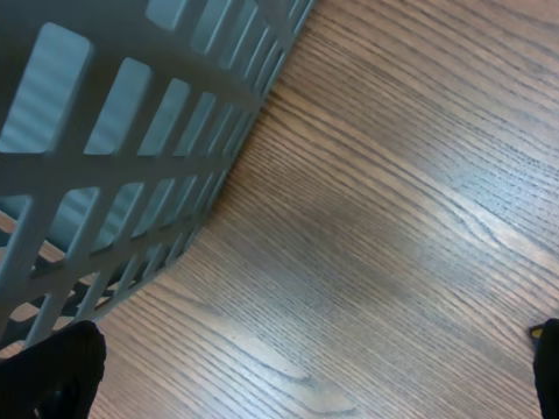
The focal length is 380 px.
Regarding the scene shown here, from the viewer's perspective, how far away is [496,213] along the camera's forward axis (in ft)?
0.738

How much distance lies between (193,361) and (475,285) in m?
0.208

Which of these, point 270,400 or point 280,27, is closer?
point 280,27

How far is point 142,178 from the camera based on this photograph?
129mm

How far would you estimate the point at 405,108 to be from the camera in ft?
0.767

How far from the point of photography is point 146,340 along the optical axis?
0.296 metres

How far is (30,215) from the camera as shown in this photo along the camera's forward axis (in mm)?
92

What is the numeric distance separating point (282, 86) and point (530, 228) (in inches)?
7.14

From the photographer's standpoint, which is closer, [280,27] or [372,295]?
[280,27]

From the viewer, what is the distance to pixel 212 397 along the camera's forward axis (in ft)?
0.940

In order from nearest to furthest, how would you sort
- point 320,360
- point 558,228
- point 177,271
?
point 558,228 < point 320,360 < point 177,271

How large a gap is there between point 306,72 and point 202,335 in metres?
0.201

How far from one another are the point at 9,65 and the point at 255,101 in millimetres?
145

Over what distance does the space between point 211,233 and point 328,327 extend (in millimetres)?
106

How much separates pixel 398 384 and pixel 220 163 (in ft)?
0.616

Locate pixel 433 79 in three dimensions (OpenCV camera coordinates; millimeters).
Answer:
(96, -81, 228)

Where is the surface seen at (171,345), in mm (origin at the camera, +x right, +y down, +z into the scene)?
(-81, 103, 291)

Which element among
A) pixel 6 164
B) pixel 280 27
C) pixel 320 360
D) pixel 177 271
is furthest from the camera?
pixel 177 271

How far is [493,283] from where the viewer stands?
229mm

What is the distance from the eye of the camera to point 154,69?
10.2 centimetres

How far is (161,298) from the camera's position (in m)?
0.289

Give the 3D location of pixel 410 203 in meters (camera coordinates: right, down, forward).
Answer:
(0.084, -0.004, 0.238)

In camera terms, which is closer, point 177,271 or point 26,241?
point 26,241
